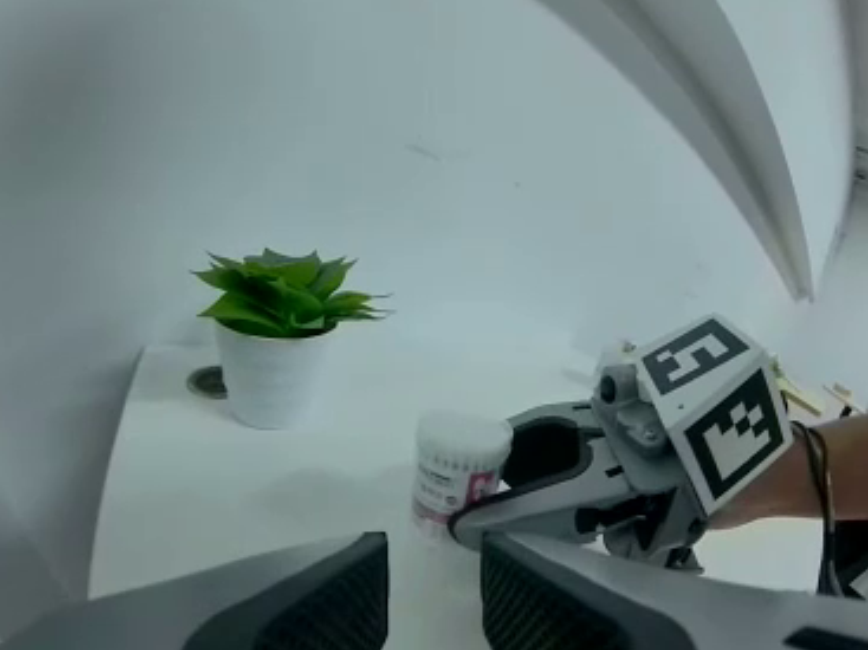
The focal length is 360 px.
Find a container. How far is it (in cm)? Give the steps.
Position in the image: (462, 462)
Opposite edges: (416, 472), (496, 478)
Size in the image = sqrt((496 - 416)**2 + (478 - 472)**2) = 80 px
Actual size ~ 4.4 cm
Depth = focal length * actual size / size in the image = 360 * 4.4 / 80 = 19.8 cm
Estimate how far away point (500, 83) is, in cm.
43.5
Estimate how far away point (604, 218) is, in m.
0.664
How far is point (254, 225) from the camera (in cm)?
37.5
